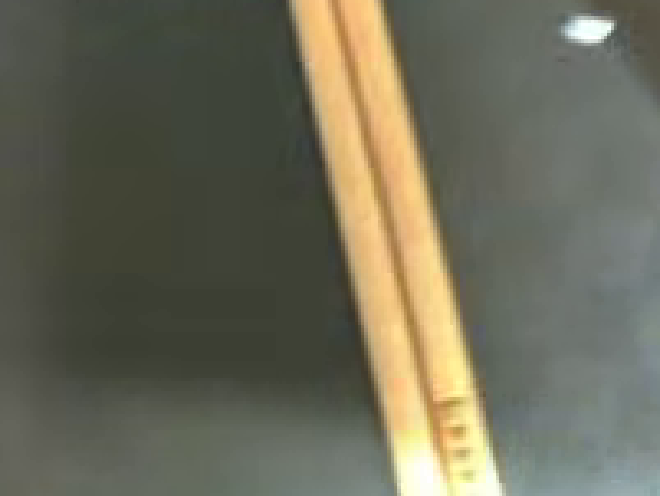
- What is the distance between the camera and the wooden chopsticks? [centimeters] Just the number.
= 18.1
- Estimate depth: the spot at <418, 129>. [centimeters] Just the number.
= 18.2
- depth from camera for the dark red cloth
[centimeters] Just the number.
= not visible
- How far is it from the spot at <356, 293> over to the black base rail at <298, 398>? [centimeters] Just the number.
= no black base rail visible
